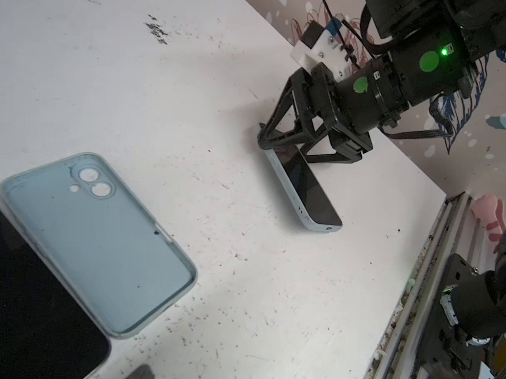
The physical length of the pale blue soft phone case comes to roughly 0.15 meters.
